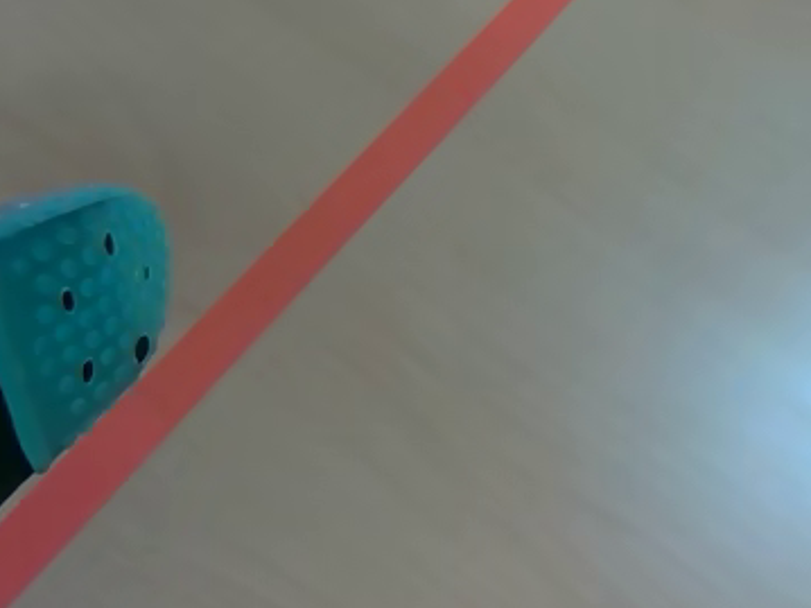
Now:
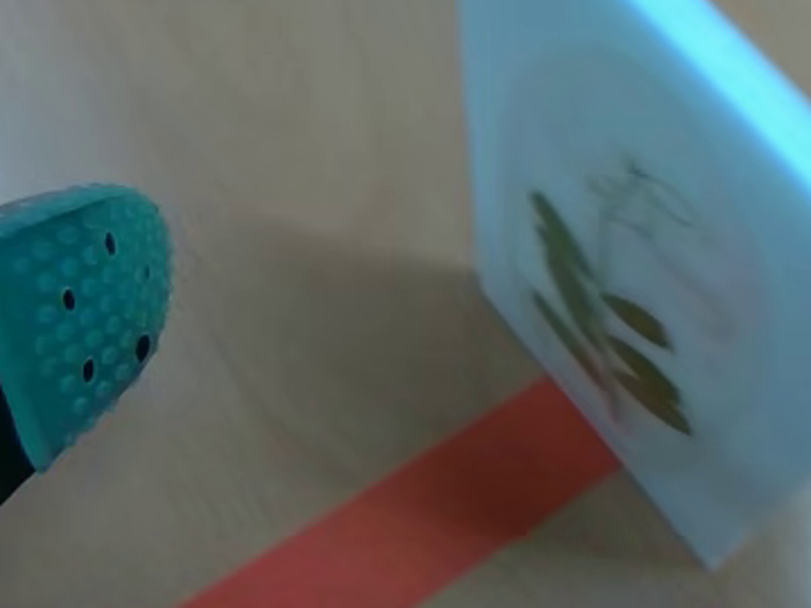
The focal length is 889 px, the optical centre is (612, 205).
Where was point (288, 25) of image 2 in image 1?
[84, 107]
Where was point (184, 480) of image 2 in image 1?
hidden
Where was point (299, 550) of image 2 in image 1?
[183, 346]
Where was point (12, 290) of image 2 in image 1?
on the gripper
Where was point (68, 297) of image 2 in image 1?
on the gripper
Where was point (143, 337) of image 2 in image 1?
on the gripper
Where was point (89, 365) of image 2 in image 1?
on the gripper
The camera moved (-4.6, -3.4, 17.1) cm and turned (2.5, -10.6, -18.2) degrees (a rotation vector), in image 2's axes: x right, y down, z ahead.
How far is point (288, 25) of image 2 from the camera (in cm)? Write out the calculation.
In image 1: (84, 107)
Lens distortion: too large to triangulate
Depth by eye ≈ 19.1 cm
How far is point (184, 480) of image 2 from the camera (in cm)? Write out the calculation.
In image 1: hidden, so can't triangulate
Depth by eye ≈ 14.6 cm
